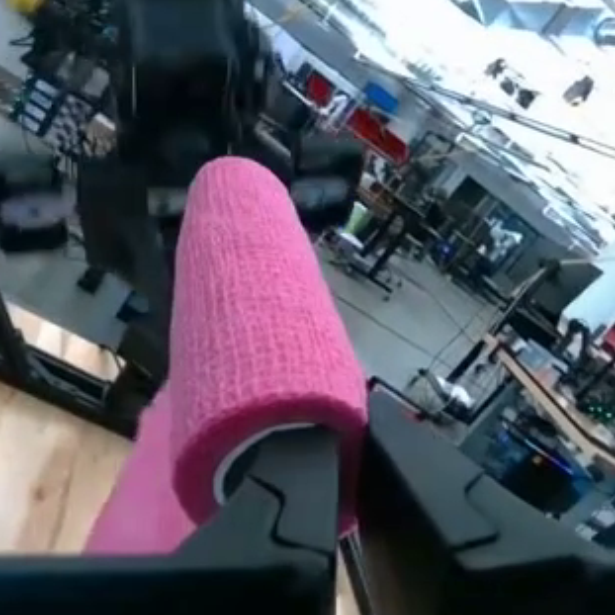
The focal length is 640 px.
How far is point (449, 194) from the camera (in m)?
5.55
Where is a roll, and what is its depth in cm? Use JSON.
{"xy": [263, 362], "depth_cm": 9.5}
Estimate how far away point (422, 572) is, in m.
0.06
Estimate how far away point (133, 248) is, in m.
0.30
